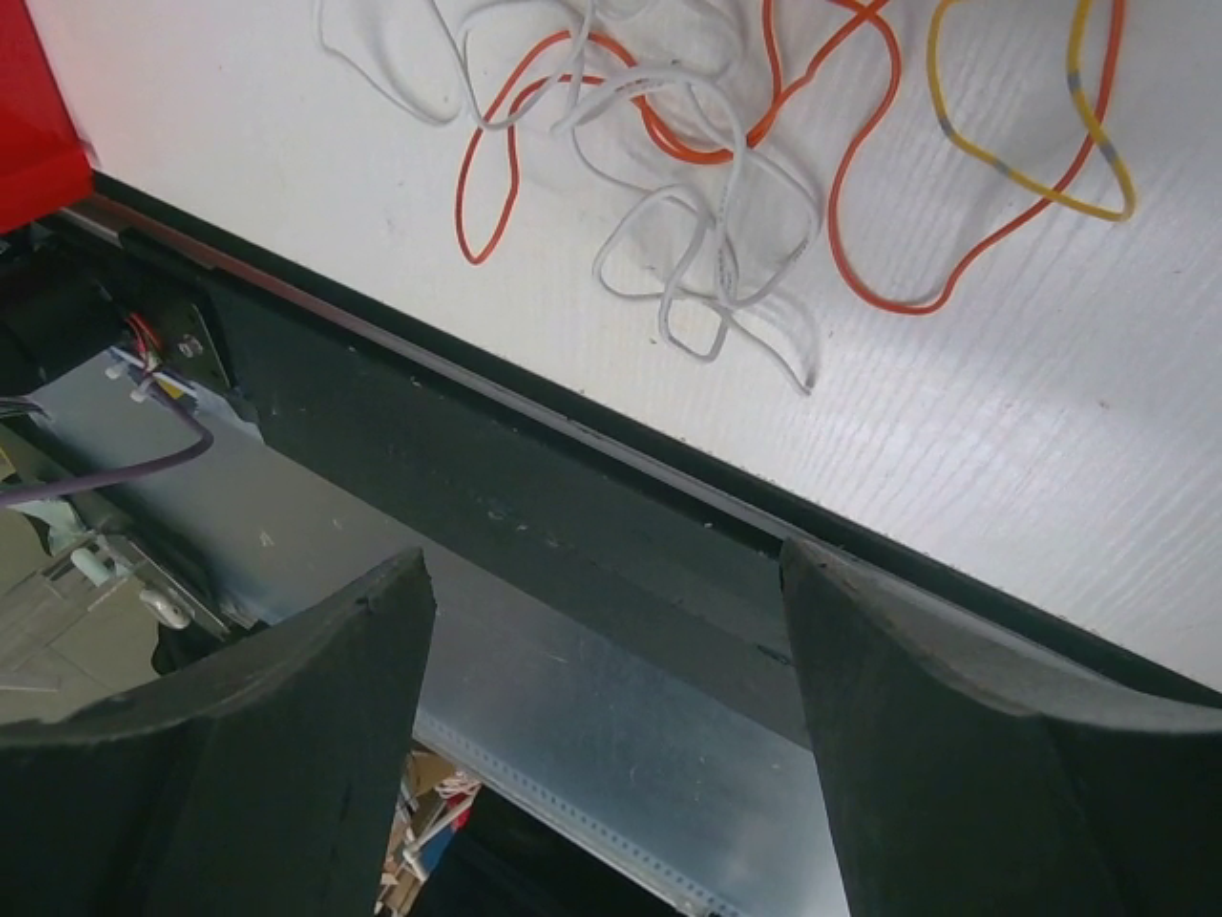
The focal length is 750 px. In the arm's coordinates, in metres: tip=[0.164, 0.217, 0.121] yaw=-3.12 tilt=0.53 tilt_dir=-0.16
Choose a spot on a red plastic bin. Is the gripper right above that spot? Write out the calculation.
Red plastic bin: at (44, 167)
Where the gripper would land: (801, 292)
Offset right in the image ≈ -0.357 m
Offset up in the image ≈ -0.028 m, after correcting for the viewing angle (in raw pixels, the point is above the landing spot)
Image right, in the arm's axes = (cos(yaw), sin(yaw)) = (cos(-3.12), sin(-3.12)) = (-1.000, -0.022)
Image up, in the arm's axes = (-sin(yaw), cos(yaw)) = (0.022, -1.000)
Move = offset right × image right + offset up × image up = -0.357 × (-1.000, -0.022) + (-0.028) × (0.022, -1.000) = (0.356, 0.036) m
Goal = tip + move = (0.164, 0.217) + (0.356, 0.036) = (0.520, 0.253) m
Length of the move = √(0.356² + 0.036²) = 0.358 m
Lined up (within 0.02 m)? 0.358 ≥ 0.02, so no
